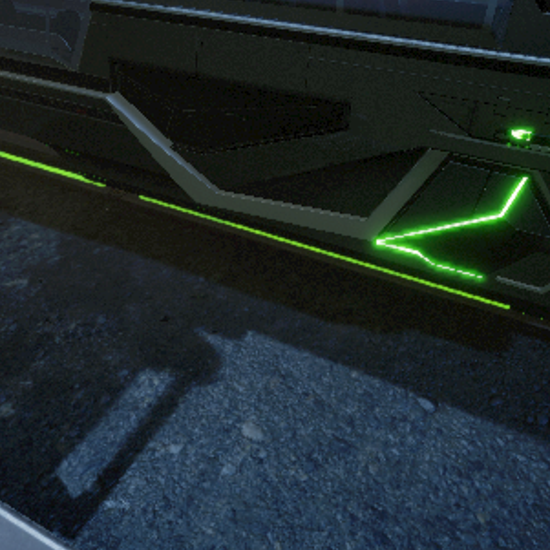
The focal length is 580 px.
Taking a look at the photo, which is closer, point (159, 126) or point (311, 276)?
point (159, 126)

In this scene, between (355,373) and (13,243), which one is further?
(13,243)

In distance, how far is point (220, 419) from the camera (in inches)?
302

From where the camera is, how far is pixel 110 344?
8.53 metres

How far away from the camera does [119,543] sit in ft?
20.9

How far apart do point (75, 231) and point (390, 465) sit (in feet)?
22.3

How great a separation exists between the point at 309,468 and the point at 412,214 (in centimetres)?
350

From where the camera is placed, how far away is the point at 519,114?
21.5 ft

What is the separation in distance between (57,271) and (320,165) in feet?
16.2

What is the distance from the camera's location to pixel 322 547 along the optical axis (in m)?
6.54

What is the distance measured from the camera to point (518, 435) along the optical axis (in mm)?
7857

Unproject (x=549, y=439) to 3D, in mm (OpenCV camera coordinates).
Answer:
(3303, 1916, 7849)

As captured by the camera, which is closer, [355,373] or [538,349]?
[355,373]

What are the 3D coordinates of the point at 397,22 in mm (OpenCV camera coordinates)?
(1392, -2918, 6485)

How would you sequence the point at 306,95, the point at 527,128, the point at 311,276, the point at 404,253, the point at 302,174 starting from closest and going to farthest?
the point at 527,128 < the point at 306,95 < the point at 302,174 < the point at 404,253 < the point at 311,276

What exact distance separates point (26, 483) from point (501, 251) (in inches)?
254

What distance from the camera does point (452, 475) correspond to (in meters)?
7.33

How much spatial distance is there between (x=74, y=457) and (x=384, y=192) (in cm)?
520

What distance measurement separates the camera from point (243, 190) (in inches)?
346

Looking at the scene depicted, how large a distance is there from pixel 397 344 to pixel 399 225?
5.94ft

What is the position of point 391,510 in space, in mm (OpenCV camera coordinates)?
(1223, 2473, 6925)

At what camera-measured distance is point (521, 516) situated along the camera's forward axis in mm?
7015

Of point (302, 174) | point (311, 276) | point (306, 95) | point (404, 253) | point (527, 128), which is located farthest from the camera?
point (311, 276)
